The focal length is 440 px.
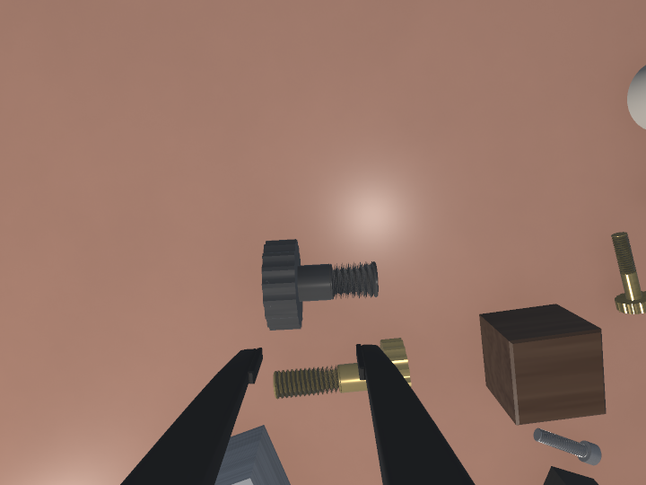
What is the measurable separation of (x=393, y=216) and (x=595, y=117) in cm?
12.4

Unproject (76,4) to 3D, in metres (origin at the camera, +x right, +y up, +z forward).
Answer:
(-0.134, 0.130, 0.238)

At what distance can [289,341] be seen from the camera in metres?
0.264

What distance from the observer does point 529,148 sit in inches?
9.69

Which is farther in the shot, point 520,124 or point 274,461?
point 274,461

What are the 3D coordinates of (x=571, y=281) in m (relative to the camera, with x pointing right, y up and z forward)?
(0.146, -0.023, 0.257)

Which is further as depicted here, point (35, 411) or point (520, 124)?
point (35, 411)

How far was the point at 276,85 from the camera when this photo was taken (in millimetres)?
243

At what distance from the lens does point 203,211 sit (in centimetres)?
25.3

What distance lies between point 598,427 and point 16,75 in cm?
40.2

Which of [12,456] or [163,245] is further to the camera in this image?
[12,456]

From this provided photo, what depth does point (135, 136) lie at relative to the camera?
0.813 ft

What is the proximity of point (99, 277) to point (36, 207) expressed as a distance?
5.3 centimetres

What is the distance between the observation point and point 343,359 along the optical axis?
0.872 ft

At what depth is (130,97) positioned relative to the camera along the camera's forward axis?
0.802 ft

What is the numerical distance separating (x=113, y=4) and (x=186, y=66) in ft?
0.165

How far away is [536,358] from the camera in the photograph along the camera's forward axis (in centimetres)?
21.6
